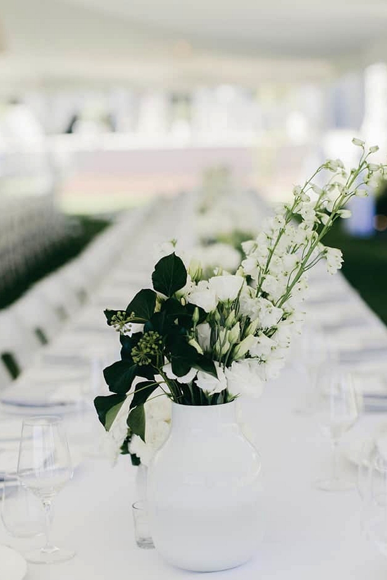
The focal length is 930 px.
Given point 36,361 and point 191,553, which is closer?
point 191,553

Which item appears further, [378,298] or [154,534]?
[378,298]

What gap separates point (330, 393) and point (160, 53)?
1069 centimetres

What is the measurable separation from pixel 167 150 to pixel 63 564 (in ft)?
59.9

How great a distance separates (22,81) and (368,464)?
433 inches

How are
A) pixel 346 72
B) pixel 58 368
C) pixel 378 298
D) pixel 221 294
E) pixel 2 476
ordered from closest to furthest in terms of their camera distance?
pixel 221 294
pixel 2 476
pixel 58 368
pixel 378 298
pixel 346 72

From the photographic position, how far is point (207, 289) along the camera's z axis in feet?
4.43

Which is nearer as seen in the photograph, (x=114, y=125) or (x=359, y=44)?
(x=359, y=44)

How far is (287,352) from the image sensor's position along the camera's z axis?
1.34 meters

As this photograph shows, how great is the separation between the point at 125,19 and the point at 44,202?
2480 millimetres

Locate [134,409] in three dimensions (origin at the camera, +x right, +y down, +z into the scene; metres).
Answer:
(-0.09, 0.18, 1.40)

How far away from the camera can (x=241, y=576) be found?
138 cm

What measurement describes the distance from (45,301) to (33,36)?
6.84 meters

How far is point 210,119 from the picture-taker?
65.6 ft

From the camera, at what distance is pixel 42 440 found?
1407 millimetres

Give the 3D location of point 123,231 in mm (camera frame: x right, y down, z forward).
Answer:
(-506, -422, 6678)

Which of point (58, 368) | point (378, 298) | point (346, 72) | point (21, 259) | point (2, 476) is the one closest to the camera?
point (2, 476)

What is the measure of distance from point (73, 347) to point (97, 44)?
8431mm

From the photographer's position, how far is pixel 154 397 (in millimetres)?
1466

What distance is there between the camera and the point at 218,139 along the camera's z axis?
1992cm

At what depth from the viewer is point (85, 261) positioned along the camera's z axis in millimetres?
5178

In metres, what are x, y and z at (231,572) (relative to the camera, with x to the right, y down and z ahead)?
(0.06, 0.43, 1.39)

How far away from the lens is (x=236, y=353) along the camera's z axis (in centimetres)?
132
